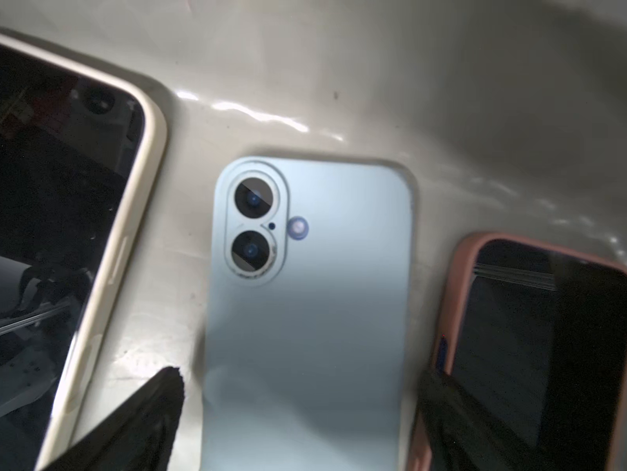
Input: Along the line the hand is pointing, how far ahead of the fingertips does the pale blue case at pixel (307, 326) lie?
(a) 2.0 centimetres
(b) 4.2 centimetres
(c) 1.0 centimetres
Output: c
Input: In the wrist camera image, what side-to-side and up-down translation aligns the tool tip with the pale blue case at pixel (307, 326)?
Output: Right by 0.0 centimetres, up by 1.5 centimetres
